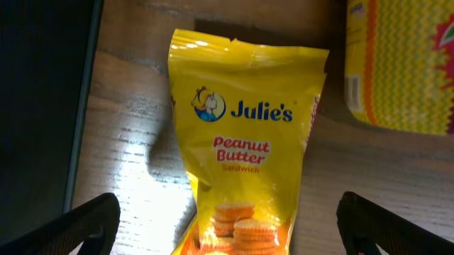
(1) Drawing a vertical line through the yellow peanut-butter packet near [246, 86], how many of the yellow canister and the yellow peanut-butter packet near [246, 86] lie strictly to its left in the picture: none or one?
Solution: None
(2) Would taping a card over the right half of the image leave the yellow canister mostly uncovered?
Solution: No
